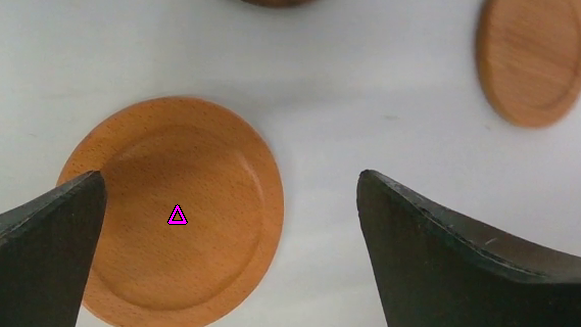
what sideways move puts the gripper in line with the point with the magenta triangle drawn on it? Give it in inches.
0.8 in to the left
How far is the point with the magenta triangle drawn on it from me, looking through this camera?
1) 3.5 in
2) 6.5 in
2)
